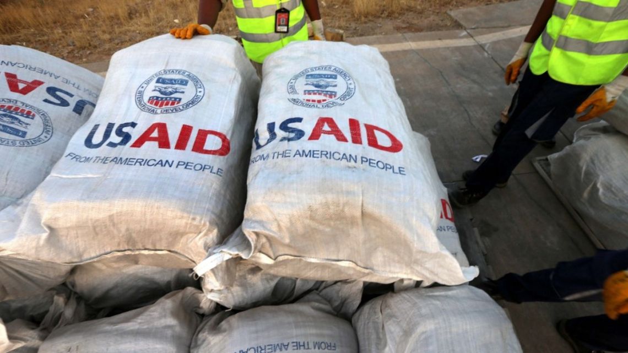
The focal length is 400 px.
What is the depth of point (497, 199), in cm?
223.2
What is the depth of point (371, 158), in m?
1.232
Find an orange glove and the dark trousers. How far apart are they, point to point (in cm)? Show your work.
Orange glove: pixel (191, 31), depth ≈ 164.2 cm
Dark trousers: pixel (528, 125), depth ≈ 191.5 cm
Difference across the image ≈ 158.9 cm
Depth difference = 191.5 - 164.2 = 27.3 cm
Total distance = √(difference across the image² + depth difference²) = √(158.9² + 27.3²) = 161.2 cm
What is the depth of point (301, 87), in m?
1.436
